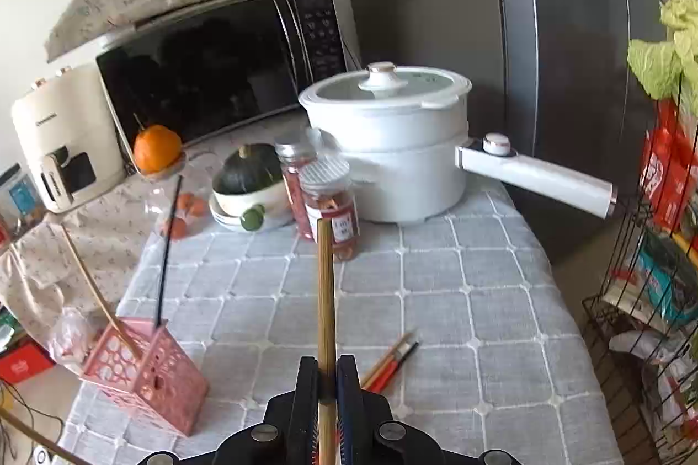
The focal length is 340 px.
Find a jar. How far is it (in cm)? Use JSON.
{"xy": [325, 181], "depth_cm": 35.1}
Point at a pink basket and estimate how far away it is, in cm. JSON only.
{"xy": [165, 388], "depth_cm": 26.6}
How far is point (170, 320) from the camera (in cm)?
40.6
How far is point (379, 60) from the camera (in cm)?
75.2
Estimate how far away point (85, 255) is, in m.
0.618
